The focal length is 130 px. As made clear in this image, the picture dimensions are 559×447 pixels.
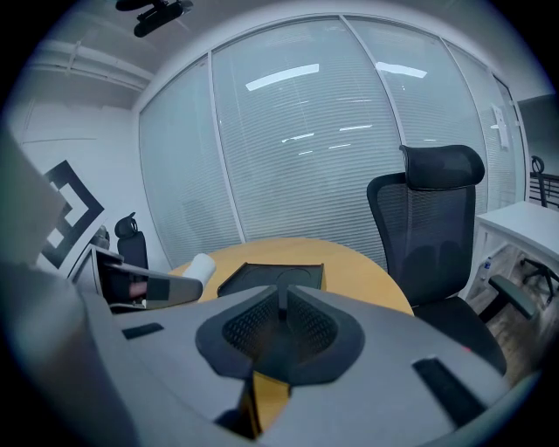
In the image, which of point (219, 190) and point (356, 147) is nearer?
point (356, 147)

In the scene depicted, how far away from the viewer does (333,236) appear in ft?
2.472

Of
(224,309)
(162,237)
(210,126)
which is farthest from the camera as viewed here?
(162,237)

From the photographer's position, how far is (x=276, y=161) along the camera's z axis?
71.0 centimetres

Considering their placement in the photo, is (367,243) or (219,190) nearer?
(367,243)

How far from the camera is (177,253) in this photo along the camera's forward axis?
1.070 m

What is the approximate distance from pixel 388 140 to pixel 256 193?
0.838 m

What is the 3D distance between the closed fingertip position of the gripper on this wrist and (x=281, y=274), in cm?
22.9

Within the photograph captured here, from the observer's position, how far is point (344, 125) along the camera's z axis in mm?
586

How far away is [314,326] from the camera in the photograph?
0.069 meters

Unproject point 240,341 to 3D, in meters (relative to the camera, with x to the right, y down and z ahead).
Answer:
(-0.025, 0.070, 0.060)

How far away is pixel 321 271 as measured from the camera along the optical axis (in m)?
0.288

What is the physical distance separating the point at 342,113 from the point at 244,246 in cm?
95.3

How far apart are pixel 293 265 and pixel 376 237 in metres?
0.647

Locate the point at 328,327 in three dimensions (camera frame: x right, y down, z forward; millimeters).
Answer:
(25, 57, 58)

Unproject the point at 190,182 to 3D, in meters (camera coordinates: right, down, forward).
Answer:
(-0.675, -0.294, 0.840)

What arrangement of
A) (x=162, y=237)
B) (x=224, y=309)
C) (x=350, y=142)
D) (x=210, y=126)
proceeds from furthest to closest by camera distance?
(x=162, y=237) > (x=210, y=126) > (x=350, y=142) > (x=224, y=309)

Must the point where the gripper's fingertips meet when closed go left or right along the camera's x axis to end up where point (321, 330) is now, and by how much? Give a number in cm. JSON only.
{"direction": "right", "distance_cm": 3.0}

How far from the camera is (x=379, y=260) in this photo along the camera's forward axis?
72.3 cm

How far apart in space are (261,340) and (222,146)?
95.1 centimetres

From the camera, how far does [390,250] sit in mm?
382

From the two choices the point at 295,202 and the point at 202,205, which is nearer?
the point at 295,202

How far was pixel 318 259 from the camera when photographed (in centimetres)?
47.2

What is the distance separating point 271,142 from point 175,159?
0.791 m

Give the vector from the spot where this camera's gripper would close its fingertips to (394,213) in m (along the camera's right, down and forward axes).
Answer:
(0.400, -0.085, 0.274)

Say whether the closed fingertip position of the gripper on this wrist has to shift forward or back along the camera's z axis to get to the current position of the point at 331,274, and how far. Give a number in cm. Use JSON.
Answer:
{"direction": "forward", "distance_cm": 26.7}

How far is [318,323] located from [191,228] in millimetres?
1154
